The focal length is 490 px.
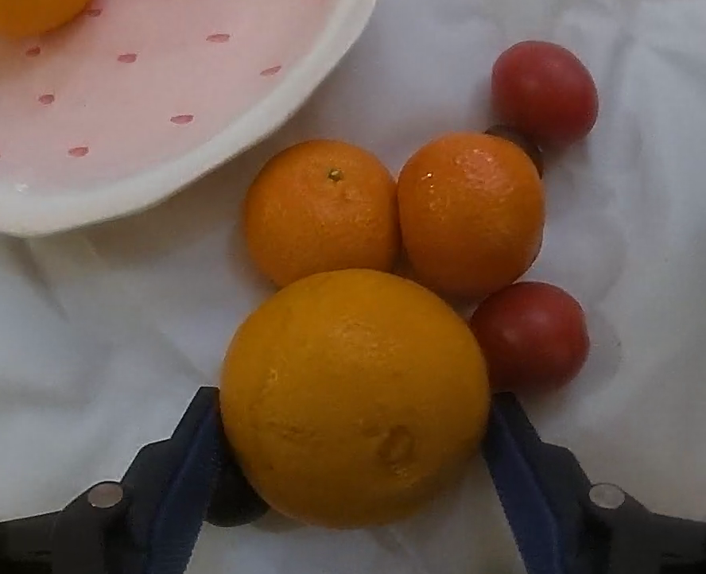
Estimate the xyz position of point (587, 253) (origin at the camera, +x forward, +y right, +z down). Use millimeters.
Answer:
(135, 70, -10)

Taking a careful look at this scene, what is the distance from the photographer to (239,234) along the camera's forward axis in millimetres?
139

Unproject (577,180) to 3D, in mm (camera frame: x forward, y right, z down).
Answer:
(142, 71, -34)

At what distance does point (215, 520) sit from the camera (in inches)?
4.36

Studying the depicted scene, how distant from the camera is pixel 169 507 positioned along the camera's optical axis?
0.244ft

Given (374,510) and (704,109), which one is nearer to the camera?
(374,510)

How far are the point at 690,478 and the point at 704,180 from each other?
0.321 feet

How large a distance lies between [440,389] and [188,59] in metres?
0.140

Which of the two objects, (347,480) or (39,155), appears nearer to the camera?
(347,480)

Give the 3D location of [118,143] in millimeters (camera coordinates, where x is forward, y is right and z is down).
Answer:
(147, -79, -48)

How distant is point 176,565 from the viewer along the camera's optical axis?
0.071 metres

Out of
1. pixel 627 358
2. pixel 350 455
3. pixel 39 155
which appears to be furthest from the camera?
pixel 39 155

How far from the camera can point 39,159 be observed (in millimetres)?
143

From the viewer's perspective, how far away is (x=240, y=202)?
0.460 feet

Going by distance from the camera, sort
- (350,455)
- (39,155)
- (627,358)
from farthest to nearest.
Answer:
(39,155) > (627,358) > (350,455)

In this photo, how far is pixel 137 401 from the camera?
13.0 centimetres

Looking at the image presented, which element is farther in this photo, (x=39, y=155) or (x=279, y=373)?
(x=39, y=155)

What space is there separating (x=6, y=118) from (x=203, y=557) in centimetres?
16.9

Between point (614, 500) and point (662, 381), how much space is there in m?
0.068

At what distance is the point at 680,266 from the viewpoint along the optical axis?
0.127m

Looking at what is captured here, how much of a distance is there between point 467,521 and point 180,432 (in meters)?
0.078

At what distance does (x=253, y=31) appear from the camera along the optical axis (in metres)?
0.155

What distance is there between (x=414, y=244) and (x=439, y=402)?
4.2cm
